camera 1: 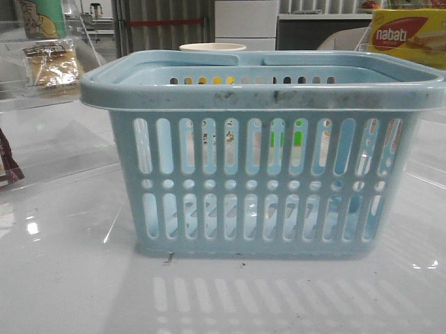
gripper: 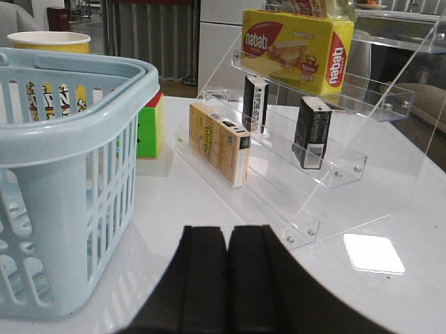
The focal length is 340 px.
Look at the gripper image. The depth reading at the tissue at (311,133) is 383 mm.
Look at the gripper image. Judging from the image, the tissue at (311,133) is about 83 mm long.
